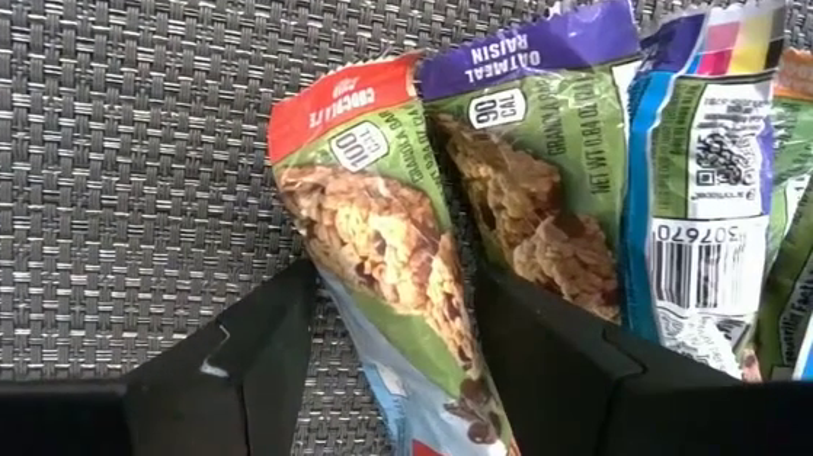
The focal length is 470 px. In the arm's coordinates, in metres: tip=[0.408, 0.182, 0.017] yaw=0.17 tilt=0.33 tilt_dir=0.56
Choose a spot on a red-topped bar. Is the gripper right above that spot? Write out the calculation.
Red-topped bar: pixel (383, 246)
Going straight down, the gripper lands at: (395, 281)
Error right in the image ≈ -0.013 m
Error up in the image ≈ 0.018 m
Image right, in the arm's axes = (cos(yaw), sin(yaw)) = (cos(0.17), sin(0.17)) = (0.986, 0.169)
Image up, in the arm's axes = (-sin(yaw), cos(yaw)) = (-0.169, 0.986)
Move = error right × image right + error up × image up = -0.013 × (0.986, 0.169) + 0.018 × (-0.169, 0.986) = (-0.016, 0.016) m
Target = tip + move = (0.408, 0.182) + (-0.016, 0.016) = (0.392, 0.198) m
Distance to move = √((-0.016)² + 0.016²) = 0.023 m
Lined up (within 0.02 m)? 0.023 ≥ 0.02, so no
